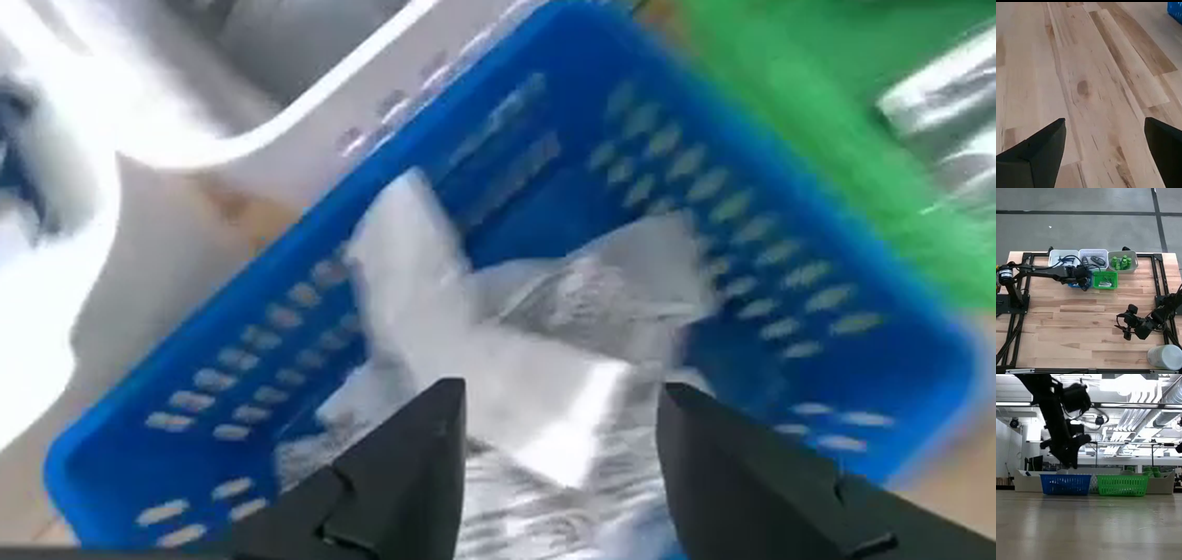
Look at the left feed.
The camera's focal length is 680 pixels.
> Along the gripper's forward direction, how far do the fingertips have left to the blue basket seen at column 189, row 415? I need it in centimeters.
about 4.0 cm
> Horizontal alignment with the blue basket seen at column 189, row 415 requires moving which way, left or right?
left
